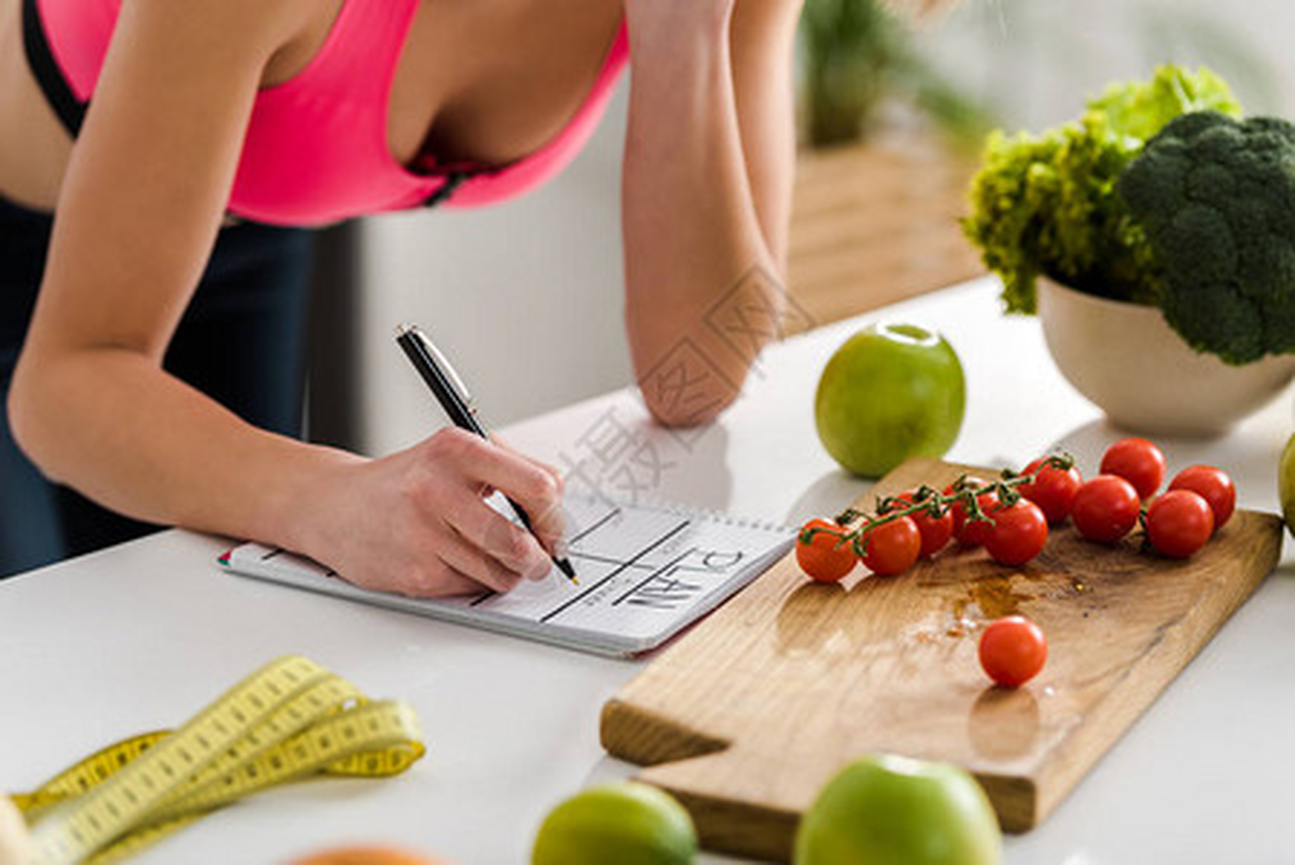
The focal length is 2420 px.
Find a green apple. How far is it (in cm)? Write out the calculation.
Position in the image: (889, 399)
Edges: (829, 451), (950, 347)
Span in the image = √((950 - 829)² + (451 - 347)²) = 160 px
Real span ≈ 7.2 cm
Depth = focal length · real span / span in the image = 2420 · 7.2 / 160 = 108.9 cm
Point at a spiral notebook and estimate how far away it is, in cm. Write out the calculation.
Position in the image: (610, 589)
Edges: (235, 572), (794, 537)
Span in the image = √((794 - 235)² + (572 - 537)²) = 560 px
Real span ≈ 22.1 cm
Depth = focal length · real span / span in the image = 2420 · 22.1 / 560 = 95.5 cm
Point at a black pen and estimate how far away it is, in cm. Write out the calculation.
Position in the image: (454, 402)
Edges: (405, 327), (572, 580)
Span in the image = √((572 - 405)² + (580 - 327)²) = 303 px
Real span ≈ 12.1 cm
Depth = focal length · real span / span in the image = 2420 · 12.1 / 303 = 96.6 cm
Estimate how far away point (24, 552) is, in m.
1.35
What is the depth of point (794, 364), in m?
1.27
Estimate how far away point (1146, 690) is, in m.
0.86
